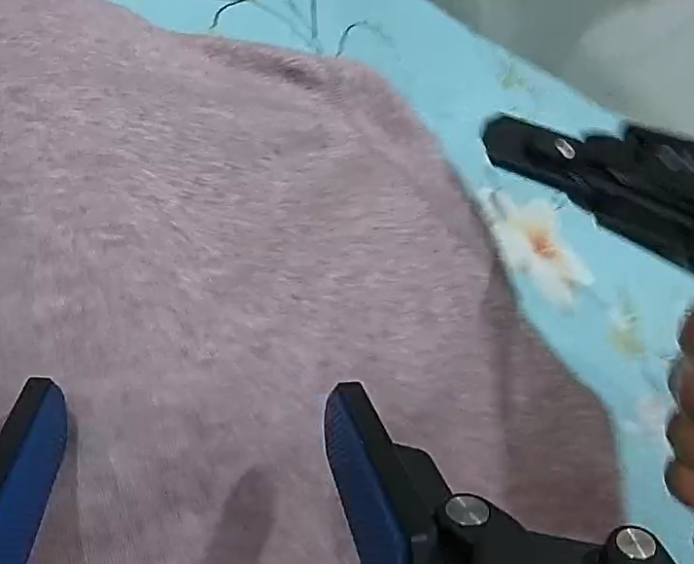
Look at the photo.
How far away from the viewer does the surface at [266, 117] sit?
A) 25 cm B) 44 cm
A) 25 cm

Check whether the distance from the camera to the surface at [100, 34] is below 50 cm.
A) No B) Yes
B) Yes

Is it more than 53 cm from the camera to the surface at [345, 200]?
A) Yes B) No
B) No

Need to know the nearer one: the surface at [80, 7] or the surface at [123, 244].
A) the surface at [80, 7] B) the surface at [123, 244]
B) the surface at [123, 244]

